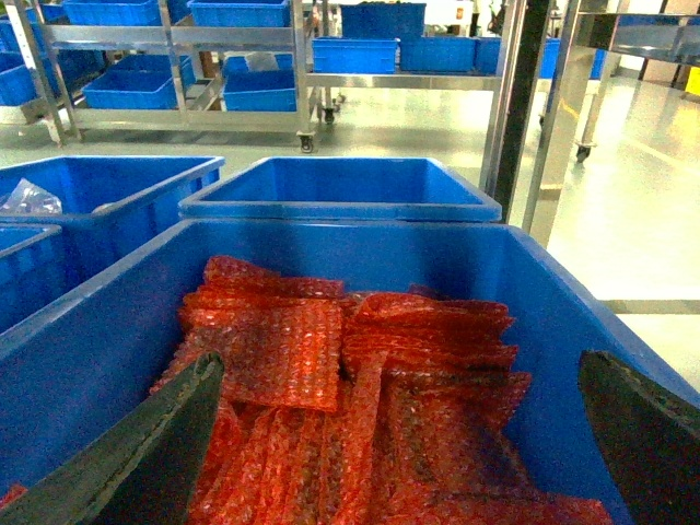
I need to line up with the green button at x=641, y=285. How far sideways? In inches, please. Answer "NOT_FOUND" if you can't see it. NOT_FOUND
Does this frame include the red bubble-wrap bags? Yes
